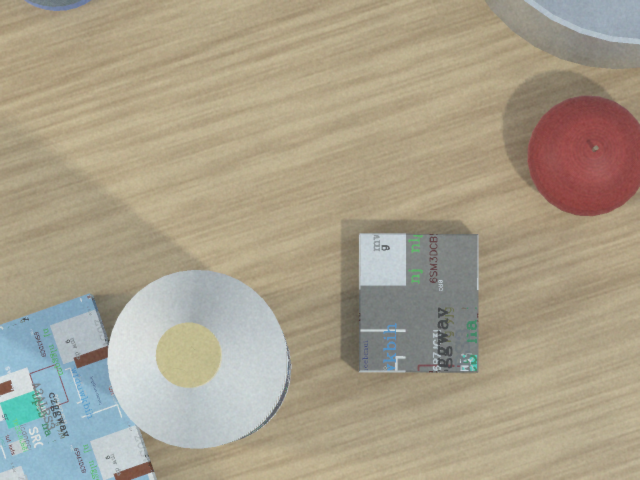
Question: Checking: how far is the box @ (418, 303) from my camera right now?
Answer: 140 centimeters

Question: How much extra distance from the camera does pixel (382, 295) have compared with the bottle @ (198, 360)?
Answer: 29 centimeters

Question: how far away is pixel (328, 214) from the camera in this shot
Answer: 143 centimeters

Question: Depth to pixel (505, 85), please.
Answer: 143 centimeters

